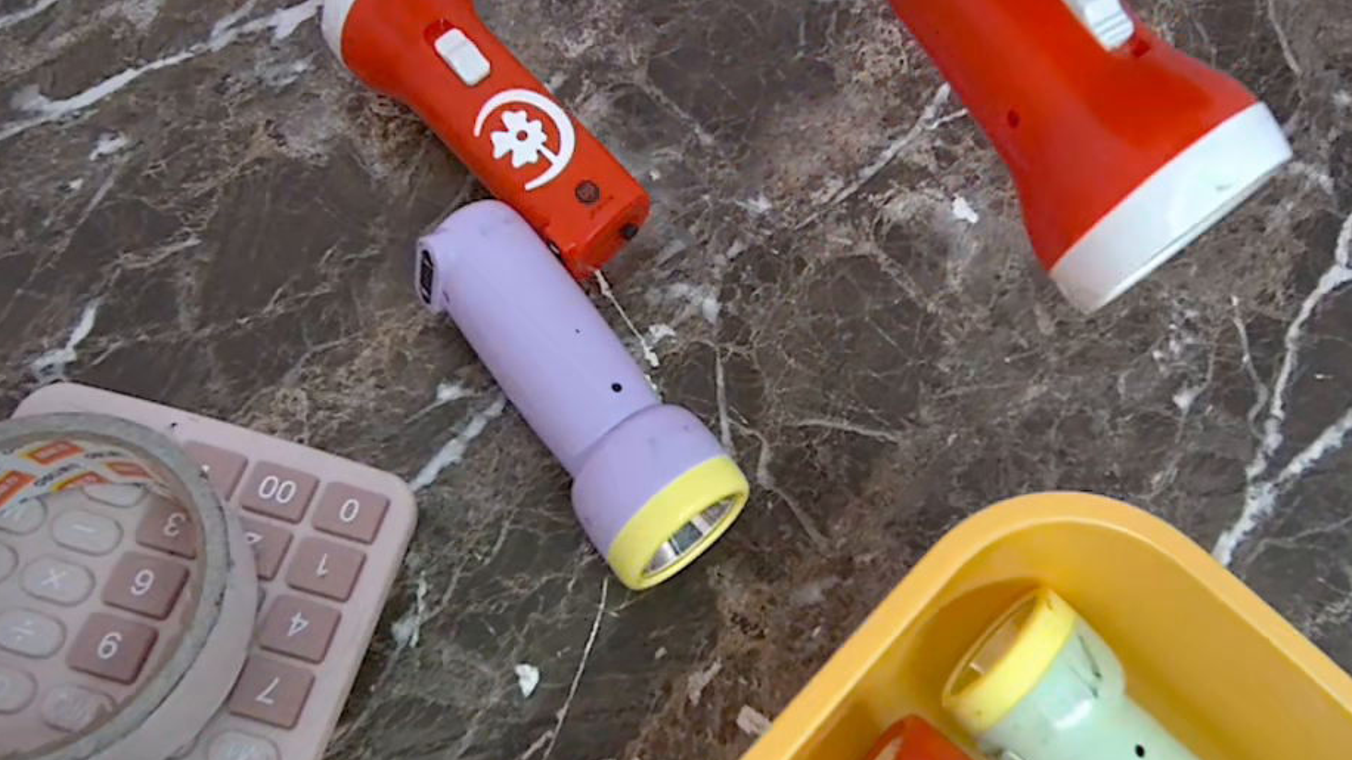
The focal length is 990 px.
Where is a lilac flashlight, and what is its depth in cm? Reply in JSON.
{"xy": [654, 475], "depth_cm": 26.9}
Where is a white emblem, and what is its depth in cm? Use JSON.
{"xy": [536, 136], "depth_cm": 31.4}
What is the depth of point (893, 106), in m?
0.376
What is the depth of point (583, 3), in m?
0.375
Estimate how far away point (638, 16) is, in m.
0.376
